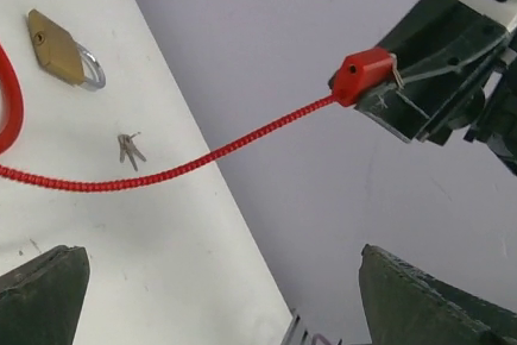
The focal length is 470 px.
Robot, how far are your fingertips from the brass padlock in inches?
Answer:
14.9 in
